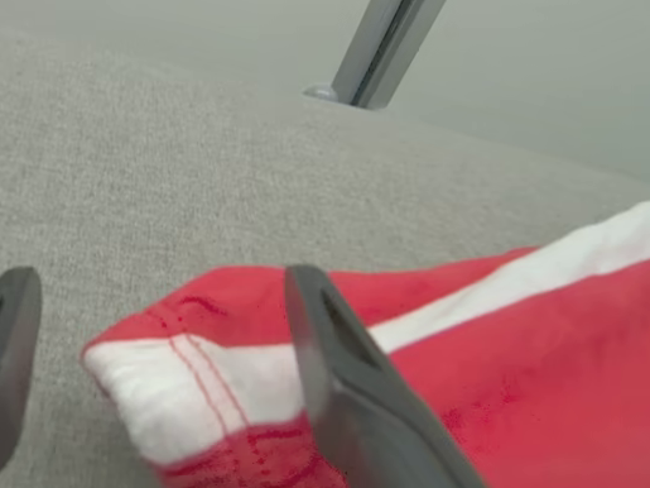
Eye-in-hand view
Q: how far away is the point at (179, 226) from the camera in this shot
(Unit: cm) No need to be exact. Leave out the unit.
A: 20
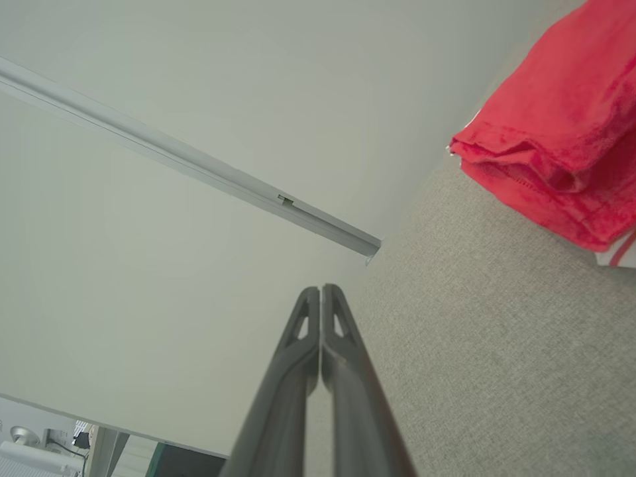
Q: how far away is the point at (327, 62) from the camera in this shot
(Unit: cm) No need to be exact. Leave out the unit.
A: 62
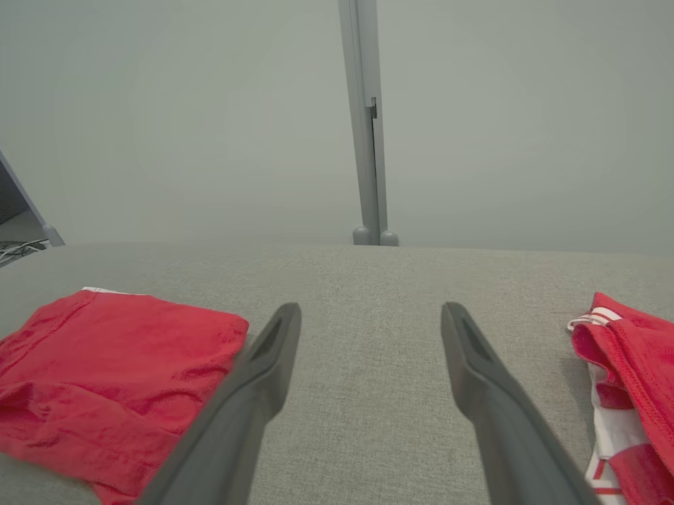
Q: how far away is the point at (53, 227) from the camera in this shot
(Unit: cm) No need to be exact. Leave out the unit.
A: 109
